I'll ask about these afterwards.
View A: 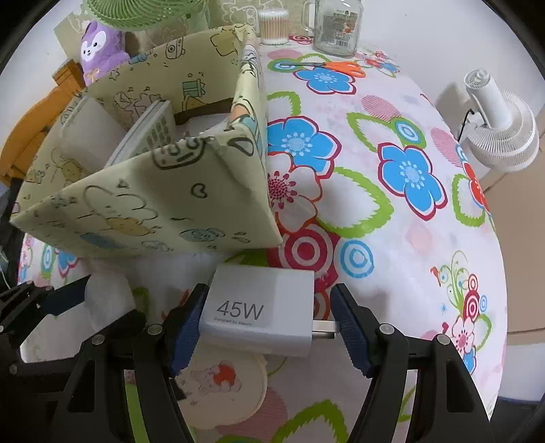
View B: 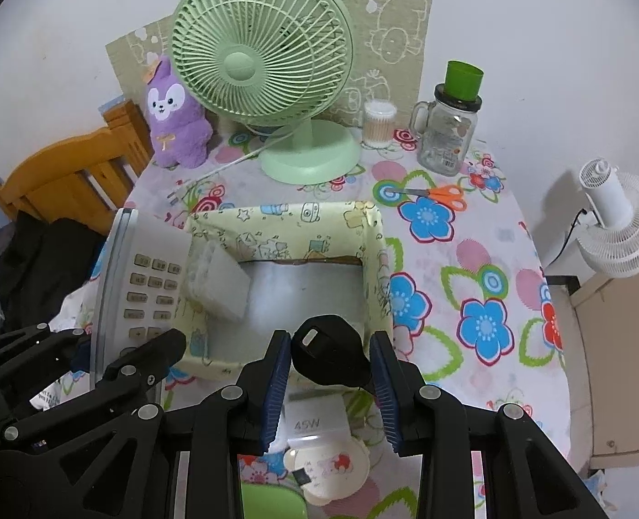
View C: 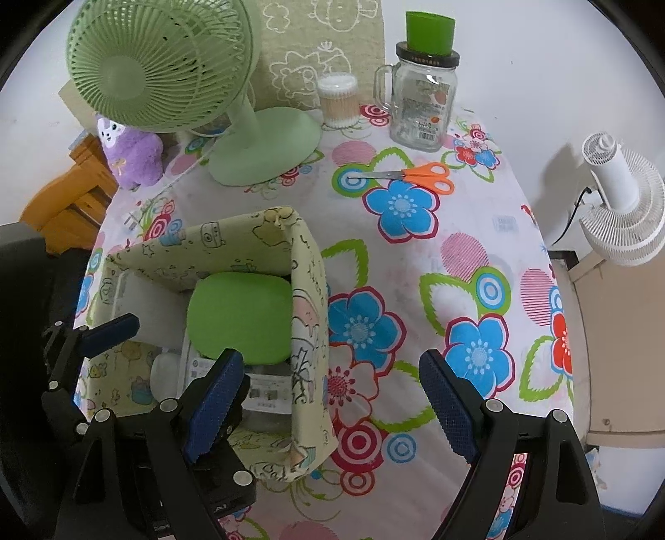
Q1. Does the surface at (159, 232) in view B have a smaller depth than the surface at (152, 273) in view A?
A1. Yes

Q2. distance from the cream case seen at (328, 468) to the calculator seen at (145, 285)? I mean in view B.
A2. 23 centimetres

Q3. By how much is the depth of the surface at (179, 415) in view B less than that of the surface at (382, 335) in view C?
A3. 15 centimetres

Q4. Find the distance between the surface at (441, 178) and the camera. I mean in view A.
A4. 16 centimetres

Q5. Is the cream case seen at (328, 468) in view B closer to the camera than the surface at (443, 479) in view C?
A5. No

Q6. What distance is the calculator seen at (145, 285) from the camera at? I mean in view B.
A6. 11 centimetres

